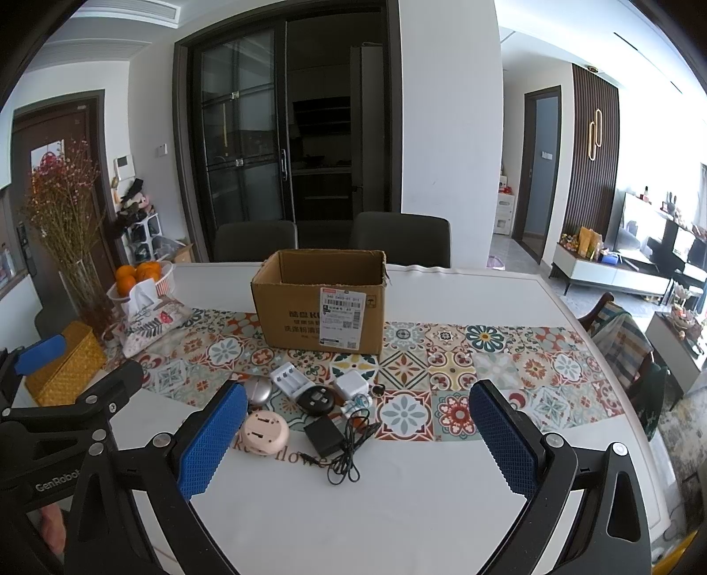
Prompt: What's the depth of the spot at [370, 496] in this frame?
Response: The spot at [370, 496] sits about 0.292 m away.

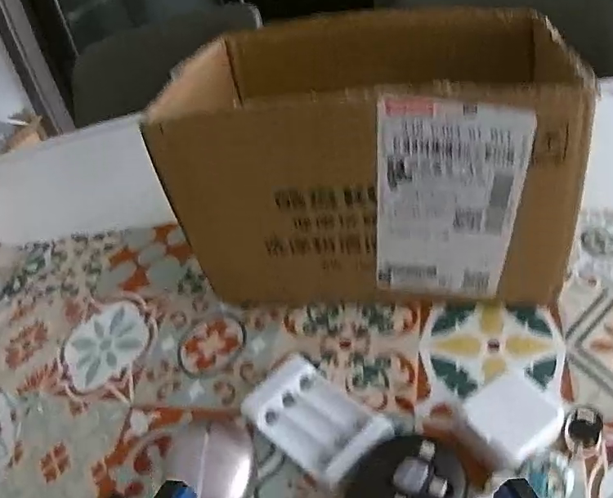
Prompt: What's the depth of the spot at [318, 211] in this frame?
Response: The spot at [318, 211] sits about 0.280 m away.

